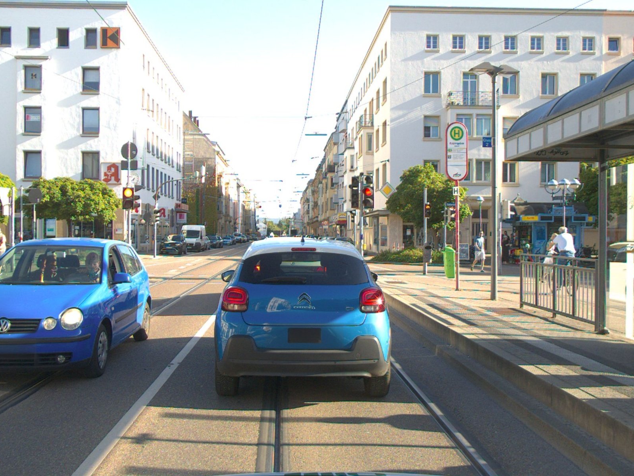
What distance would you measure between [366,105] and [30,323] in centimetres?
5759

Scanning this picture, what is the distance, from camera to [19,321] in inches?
260

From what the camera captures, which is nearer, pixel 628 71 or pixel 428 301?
pixel 628 71

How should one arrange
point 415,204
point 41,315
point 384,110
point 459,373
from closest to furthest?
point 41,315 → point 459,373 → point 415,204 → point 384,110

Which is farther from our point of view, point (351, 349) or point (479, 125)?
point (479, 125)

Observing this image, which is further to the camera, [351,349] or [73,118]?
[73,118]

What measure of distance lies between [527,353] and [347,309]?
215 centimetres

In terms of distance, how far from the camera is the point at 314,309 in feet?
18.9

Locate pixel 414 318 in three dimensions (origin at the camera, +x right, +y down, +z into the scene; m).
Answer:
(1.67, 1.31, 11.00)

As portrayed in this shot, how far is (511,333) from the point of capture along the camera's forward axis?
804 centimetres

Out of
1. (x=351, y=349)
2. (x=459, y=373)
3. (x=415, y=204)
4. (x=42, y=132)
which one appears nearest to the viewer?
(x=351, y=349)

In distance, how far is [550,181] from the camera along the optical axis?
49.6 m

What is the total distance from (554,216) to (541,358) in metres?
34.6

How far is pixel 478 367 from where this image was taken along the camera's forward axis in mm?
6946

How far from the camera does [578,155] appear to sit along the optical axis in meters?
8.72

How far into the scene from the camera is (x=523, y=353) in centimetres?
661

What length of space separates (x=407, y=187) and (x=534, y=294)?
29375 millimetres

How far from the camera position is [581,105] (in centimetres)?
656

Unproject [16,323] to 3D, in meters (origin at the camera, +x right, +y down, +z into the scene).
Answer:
(-3.08, 0.83, 6.49)

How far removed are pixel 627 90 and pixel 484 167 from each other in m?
44.1

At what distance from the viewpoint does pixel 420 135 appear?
4880 cm

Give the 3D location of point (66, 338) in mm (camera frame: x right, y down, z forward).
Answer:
(-2575, 988, 6521)

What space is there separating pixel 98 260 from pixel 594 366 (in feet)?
19.9
